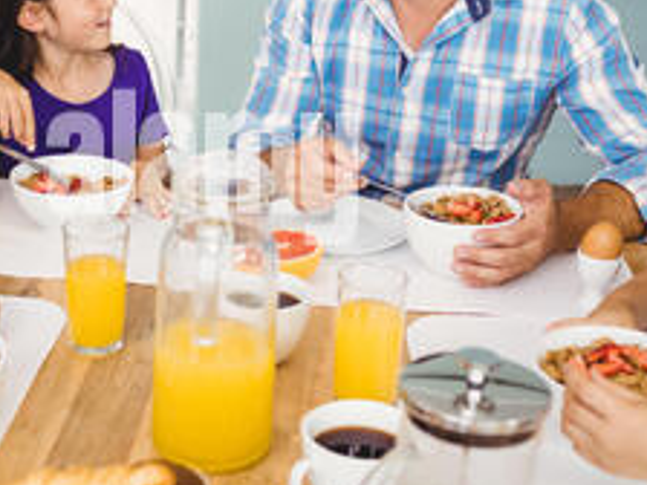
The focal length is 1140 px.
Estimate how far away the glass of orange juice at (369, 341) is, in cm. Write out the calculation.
Endpoints: (373, 261), (368, 400)
Real span ≈ 14.3 cm
Span in the image = √((373 - 368)² + (400 - 261)²) = 139 px
Distance = focal length × real span / span in the image = 1140 × 14.3 / 139 = 117.3 cm
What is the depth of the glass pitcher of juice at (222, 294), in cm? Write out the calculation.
Endpoints: (218, 151), (212, 475)
Real span ≈ 30.2 cm
Span in the image = √((218 - 212)² + (475 - 151)²) = 324 px
Distance = focal length × real span / span in the image = 1140 × 30.2 / 324 = 106.3 cm
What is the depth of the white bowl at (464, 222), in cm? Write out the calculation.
Endpoints: (403, 213), (521, 213)
Real span ≈ 15.6 cm
Span in the image = 521 - 403 = 118 px
Distance = focal length × real span / span in the image = 1140 × 15.6 / 118 = 150.7 cm
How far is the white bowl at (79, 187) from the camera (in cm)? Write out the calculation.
Endpoints: (15, 201), (134, 173)
Real span ≈ 17.6 cm
Span in the image = √((134 - 15)² + (201 - 173)²) = 122 px
Distance = focal length × real span / span in the image = 1140 × 17.6 / 122 = 164.5 cm
